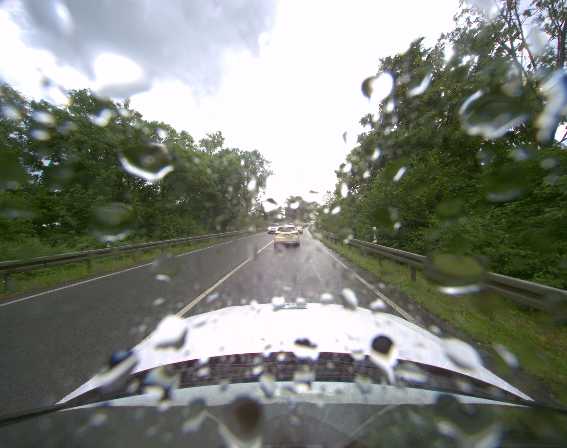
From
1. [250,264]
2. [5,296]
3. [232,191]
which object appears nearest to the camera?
[5,296]

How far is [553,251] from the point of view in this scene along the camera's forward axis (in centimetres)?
441

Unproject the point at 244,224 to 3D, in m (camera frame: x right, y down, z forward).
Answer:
(-8.00, 0.32, 39.65)

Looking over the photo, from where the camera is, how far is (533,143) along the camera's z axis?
5.27 meters

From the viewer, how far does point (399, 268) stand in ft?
22.2

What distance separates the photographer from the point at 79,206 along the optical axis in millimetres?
10387

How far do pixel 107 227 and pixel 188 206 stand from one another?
1117cm

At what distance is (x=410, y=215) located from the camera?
8078mm

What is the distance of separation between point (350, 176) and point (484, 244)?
45.8ft

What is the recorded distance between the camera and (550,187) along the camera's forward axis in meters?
4.74

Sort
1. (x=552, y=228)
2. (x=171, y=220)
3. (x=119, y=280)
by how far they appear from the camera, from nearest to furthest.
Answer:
(x=552, y=228) < (x=119, y=280) < (x=171, y=220)

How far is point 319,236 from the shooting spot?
2391 centimetres

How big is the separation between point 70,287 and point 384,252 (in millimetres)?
8623

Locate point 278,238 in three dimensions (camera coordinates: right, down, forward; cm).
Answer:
(-58, 99, 1360)

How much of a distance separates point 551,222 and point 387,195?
17.1 feet

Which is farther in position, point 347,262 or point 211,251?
point 211,251

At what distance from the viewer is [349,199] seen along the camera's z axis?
66.6 ft

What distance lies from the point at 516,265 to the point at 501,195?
398cm

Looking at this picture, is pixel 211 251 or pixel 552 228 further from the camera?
pixel 211 251

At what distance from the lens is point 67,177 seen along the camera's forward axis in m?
11.4

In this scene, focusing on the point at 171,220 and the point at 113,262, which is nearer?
the point at 113,262

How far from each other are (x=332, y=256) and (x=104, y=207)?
1182cm

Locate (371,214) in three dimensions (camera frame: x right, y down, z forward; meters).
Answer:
(3.88, -0.36, 9.78)
